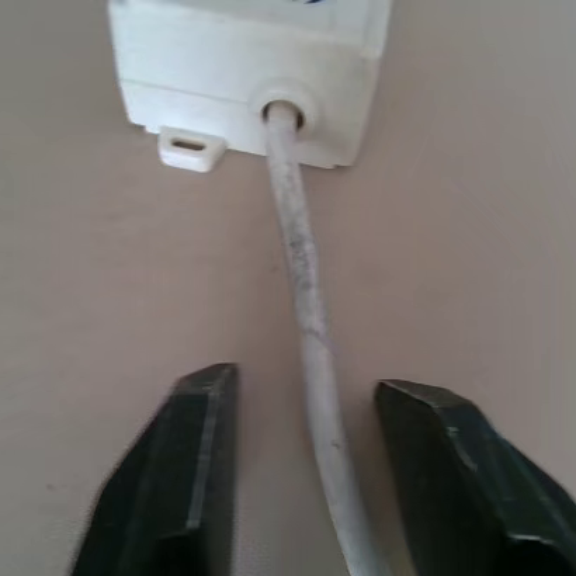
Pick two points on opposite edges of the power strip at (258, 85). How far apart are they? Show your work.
Physical span ≈ 5.4 cm
Opposite edges: (120, 85), (375, 85)
Span in the image = 375 − 120 = 255 px
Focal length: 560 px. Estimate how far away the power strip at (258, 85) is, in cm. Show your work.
Distance = focal length × physical span ÷ span in the image = 560 × 5.4 ÷ 255 = 11.9 cm
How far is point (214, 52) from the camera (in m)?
0.11
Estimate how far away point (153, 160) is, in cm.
13.8
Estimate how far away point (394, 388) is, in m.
0.09
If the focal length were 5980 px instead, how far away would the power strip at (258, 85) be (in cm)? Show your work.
Distance = focal length × physical span ÷ span in the image = 5980 × 5.4 ÷ 255 = 126.6 cm
